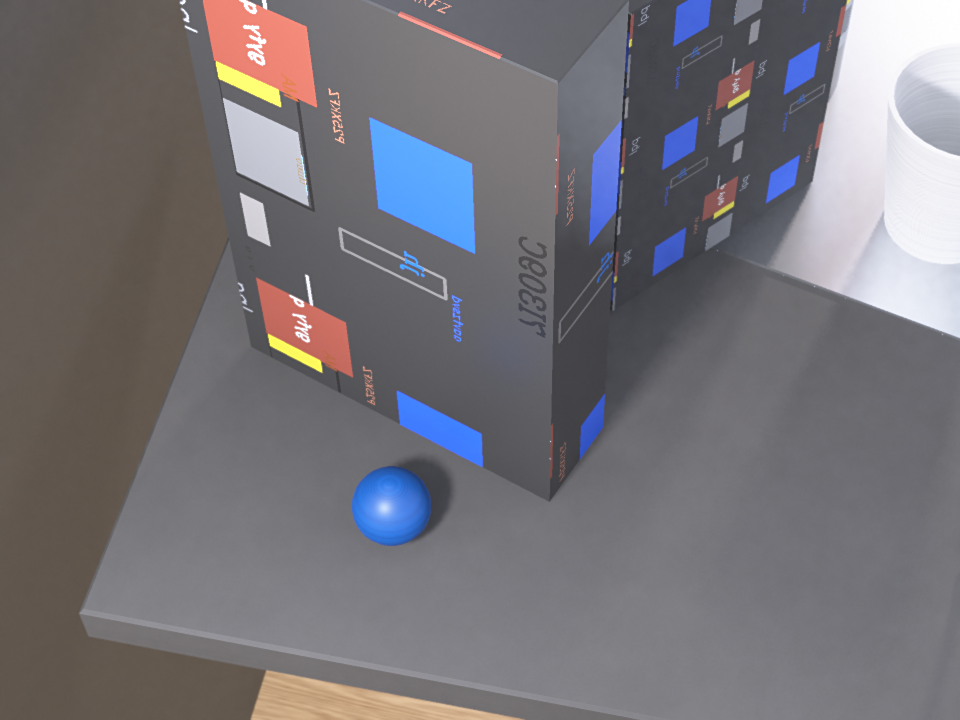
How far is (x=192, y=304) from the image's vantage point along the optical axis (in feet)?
4.372

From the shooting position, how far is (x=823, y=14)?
3.002 ft

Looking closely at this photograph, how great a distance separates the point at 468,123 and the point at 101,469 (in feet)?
1.851

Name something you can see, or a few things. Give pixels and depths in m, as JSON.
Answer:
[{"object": "ball", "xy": [391, 506], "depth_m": 0.866}]

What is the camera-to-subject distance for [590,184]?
751mm

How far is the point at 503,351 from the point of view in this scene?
828 mm

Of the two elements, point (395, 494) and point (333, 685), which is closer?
point (395, 494)

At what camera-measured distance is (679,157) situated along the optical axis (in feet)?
3.005

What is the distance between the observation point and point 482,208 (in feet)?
2.479

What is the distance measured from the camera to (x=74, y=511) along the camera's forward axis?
1.157 m

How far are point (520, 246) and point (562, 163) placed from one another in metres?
0.059

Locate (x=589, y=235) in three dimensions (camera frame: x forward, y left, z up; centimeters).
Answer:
(77.9, -4.8, 5.5)

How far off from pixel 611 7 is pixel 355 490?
300 millimetres

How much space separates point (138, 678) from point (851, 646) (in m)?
0.669

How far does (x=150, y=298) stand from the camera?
1.237m

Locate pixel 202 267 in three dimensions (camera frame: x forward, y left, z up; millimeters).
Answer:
(1342, 211, 70)

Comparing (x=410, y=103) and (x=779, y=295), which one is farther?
(x=779, y=295)
